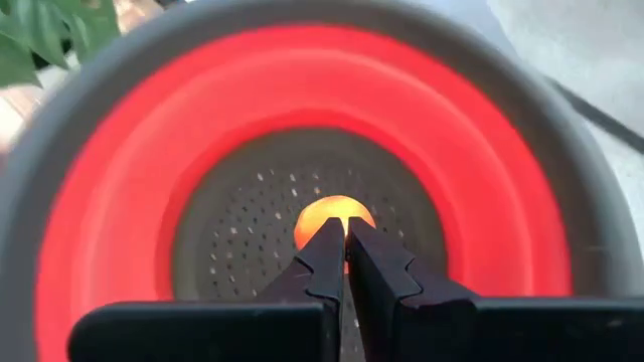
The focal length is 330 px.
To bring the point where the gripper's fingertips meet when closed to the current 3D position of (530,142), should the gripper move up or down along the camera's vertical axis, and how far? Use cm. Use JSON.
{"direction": "up", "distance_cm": 3.2}

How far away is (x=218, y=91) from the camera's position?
151mm

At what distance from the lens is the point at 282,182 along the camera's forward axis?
0.606 ft

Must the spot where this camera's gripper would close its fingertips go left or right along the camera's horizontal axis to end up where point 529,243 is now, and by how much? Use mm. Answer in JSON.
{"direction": "right", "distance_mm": 66}

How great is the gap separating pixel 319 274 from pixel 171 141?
112 mm

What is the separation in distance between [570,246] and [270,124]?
0.138 m

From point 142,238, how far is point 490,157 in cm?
15.3

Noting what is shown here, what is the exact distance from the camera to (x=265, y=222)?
0.179 m

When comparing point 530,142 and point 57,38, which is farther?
point 57,38

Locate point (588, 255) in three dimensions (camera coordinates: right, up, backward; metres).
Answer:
(0.084, -0.024, -0.102)

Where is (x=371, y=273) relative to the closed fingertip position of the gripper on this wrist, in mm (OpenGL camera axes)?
(1, -3, 34)

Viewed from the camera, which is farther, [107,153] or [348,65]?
[348,65]

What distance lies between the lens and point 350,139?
0.595 ft

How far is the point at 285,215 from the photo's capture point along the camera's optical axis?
180mm

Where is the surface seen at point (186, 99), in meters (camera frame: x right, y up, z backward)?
(-0.059, 0.035, -0.145)

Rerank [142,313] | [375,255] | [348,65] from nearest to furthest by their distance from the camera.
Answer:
[142,313] < [375,255] < [348,65]

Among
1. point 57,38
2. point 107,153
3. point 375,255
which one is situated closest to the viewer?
point 375,255

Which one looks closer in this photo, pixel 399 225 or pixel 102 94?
pixel 102 94

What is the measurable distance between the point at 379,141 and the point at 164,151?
106mm

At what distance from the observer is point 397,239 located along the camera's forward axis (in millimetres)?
169

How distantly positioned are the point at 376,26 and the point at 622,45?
194.6 centimetres

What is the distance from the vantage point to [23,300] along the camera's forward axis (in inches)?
4.02

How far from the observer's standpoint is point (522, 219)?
4.82 inches

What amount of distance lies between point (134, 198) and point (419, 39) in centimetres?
13.8

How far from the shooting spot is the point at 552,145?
0.113 metres

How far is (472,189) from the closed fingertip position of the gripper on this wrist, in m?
0.065

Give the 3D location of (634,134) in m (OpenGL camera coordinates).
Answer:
(1.255, 0.176, -1.297)
